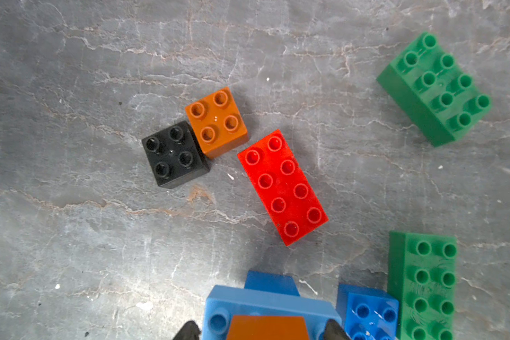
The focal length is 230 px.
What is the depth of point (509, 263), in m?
0.164
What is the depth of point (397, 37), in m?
0.171
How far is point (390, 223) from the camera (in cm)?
16.6
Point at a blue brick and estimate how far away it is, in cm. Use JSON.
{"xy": [366, 306], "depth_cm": 14.1}
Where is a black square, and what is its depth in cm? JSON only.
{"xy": [176, 159], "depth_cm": 15.0}
